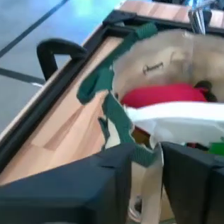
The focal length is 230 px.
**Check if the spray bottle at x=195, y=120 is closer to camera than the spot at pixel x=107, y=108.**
Yes.

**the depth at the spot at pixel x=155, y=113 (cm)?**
The spot at pixel x=155, y=113 appears at a camera distance of 15.4 cm.

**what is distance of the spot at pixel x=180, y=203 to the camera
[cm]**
From the lens, the spot at pixel x=180, y=203 is about 7.5 cm away.

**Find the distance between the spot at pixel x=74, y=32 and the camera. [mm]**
In camera coordinates, the spot at pixel x=74, y=32 has a depth of 2217 mm.

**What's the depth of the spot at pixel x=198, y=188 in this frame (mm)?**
From the lens, the spot at pixel x=198, y=188 is about 66 mm away.

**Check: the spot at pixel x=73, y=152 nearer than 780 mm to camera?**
Yes.

